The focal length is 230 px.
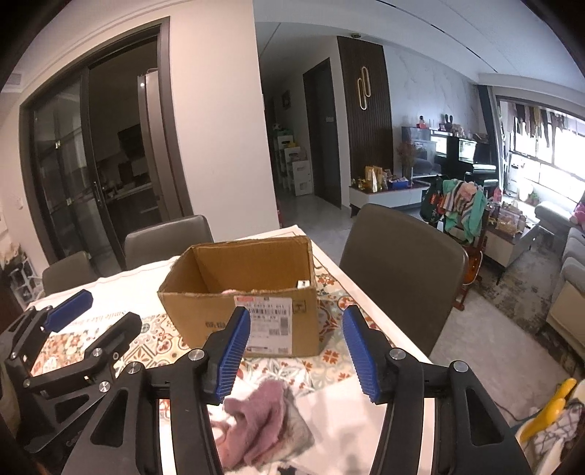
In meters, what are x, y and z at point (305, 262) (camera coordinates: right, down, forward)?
(0.018, 0.019, 0.405)

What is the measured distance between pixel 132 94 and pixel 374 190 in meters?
3.659

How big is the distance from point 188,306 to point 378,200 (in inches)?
92.09

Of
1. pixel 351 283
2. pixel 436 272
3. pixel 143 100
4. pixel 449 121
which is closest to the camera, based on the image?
pixel 436 272

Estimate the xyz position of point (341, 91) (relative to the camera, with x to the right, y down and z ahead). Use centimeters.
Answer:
(51.6, -182.4, 205.2)

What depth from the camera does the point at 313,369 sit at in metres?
0.315

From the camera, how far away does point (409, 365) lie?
6.7 cm

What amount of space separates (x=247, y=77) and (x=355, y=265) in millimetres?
1351

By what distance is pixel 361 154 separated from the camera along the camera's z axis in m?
2.389

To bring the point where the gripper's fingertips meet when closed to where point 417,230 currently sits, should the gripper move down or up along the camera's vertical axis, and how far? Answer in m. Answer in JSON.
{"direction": "up", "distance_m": 0.083}

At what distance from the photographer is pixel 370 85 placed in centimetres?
199.1

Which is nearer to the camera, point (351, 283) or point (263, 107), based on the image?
point (351, 283)

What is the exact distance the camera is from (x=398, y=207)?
95.05 inches

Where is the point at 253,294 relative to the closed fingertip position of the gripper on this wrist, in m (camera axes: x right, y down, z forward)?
(-0.051, 0.014, 0.136)

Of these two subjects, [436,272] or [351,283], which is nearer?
[436,272]

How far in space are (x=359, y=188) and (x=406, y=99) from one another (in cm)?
151.3

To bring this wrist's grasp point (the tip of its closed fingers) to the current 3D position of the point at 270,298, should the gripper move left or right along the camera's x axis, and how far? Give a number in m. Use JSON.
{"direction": "left", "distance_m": 0.032}

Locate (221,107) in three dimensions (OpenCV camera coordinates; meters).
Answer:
(-0.467, -0.908, 1.156)

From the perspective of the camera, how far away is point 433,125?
97.26 inches

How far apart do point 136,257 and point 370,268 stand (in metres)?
0.782

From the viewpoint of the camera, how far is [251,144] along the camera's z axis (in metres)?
1.336

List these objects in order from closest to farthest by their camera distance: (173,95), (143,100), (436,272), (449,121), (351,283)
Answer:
1. (436,272)
2. (351,283)
3. (173,95)
4. (143,100)
5. (449,121)

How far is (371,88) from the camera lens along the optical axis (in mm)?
2022

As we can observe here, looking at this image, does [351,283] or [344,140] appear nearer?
[351,283]

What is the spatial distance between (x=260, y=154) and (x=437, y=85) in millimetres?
3118

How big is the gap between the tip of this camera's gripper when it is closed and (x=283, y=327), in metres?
0.181

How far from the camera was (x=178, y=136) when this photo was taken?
1146 mm
